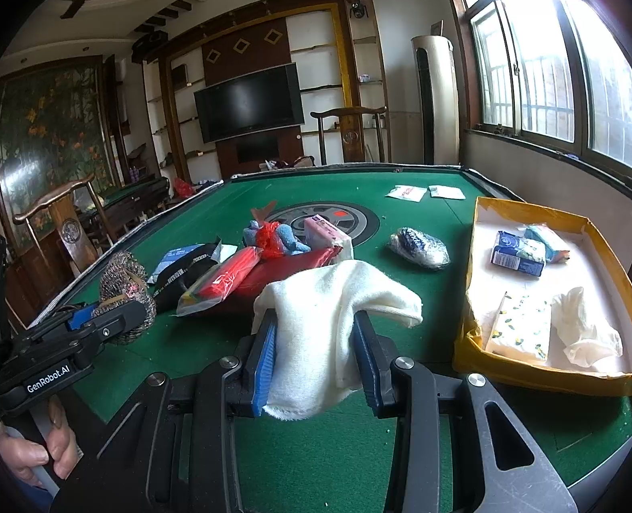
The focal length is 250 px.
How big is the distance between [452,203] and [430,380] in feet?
1.558

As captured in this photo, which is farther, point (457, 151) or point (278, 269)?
point (457, 151)

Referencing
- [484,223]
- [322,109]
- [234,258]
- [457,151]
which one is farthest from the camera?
[322,109]

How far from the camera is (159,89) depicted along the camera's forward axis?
250.7 cm

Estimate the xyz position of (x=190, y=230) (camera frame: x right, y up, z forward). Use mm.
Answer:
(-269, 57, 484)

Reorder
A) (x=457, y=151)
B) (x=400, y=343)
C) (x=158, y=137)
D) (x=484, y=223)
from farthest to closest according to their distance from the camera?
(x=158, y=137) > (x=457, y=151) > (x=484, y=223) > (x=400, y=343)

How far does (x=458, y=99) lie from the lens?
5.514ft

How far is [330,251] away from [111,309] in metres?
0.185

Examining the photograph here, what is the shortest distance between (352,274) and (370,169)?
687 millimetres

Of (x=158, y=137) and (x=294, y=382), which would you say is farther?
(x=158, y=137)

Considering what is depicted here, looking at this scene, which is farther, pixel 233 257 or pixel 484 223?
pixel 484 223

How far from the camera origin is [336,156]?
265.7 centimetres

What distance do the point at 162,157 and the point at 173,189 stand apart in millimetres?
575

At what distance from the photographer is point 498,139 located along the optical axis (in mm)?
1290

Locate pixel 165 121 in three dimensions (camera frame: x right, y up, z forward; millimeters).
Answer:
(-2218, 2002, 2764)

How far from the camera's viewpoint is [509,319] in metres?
0.152

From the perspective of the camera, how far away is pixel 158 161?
9.811 ft

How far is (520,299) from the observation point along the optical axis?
165mm

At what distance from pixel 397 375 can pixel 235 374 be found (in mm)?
53

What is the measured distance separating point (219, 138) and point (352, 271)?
3.279 metres

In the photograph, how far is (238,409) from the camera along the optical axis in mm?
62

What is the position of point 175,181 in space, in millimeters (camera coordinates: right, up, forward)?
(-2008, 1078, 3035)

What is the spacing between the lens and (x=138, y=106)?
258.5cm
